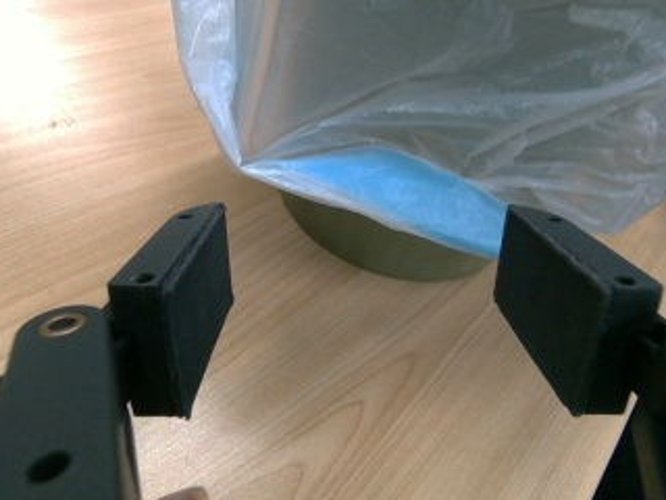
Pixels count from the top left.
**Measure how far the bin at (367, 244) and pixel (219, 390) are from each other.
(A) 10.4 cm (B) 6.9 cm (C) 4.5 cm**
(A)

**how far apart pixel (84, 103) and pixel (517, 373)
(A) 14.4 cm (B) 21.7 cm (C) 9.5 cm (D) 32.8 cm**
(D)

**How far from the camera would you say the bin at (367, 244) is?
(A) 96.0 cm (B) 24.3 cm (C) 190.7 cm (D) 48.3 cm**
(B)

